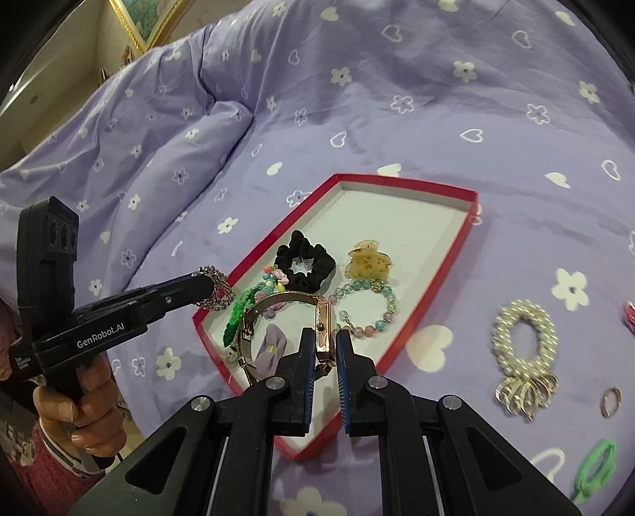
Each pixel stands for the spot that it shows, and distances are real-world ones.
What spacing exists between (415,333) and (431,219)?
13.6 centimetres

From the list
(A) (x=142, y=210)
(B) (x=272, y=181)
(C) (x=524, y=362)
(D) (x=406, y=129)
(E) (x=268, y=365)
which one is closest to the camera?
(C) (x=524, y=362)

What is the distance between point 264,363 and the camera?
193 mm

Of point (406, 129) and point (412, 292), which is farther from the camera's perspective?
point (406, 129)

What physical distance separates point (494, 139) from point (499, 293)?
241 mm

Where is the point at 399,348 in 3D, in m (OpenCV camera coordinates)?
(0.056, 0.055, 0.167)

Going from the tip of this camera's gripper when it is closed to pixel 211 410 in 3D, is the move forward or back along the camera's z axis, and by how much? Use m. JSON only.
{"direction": "back", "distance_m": 0.066}

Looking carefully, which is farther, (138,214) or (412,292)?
(138,214)

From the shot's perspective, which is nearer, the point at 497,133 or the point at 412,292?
the point at 412,292

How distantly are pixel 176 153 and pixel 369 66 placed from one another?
51.7 cm

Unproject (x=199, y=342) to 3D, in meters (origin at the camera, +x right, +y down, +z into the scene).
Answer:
(-0.154, 0.088, 0.268)

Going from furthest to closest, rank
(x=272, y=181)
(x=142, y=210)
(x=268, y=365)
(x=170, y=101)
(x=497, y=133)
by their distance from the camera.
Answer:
(x=170, y=101) → (x=142, y=210) → (x=272, y=181) → (x=497, y=133) → (x=268, y=365)

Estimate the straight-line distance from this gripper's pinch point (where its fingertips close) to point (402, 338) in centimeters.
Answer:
6.8

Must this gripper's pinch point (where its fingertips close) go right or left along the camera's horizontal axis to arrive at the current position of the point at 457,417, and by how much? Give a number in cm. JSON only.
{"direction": "right", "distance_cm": 4.1}

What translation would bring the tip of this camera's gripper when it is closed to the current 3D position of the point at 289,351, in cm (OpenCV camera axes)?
(-3.1, 3.6, 8.7)

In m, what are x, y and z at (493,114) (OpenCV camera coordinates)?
(0.273, -0.252, 0.257)

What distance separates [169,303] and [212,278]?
0.045 metres

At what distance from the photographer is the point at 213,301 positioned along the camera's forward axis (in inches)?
7.71

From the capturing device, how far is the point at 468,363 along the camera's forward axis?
14.5 cm

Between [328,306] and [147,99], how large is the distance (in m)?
0.937

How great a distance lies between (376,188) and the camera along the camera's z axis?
313 millimetres

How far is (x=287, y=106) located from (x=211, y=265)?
0.425 metres

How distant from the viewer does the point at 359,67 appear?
0.344m

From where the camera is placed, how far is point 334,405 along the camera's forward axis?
167 millimetres

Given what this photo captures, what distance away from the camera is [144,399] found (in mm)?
247

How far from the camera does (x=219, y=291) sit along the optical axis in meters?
0.195

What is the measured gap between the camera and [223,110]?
22.96 inches
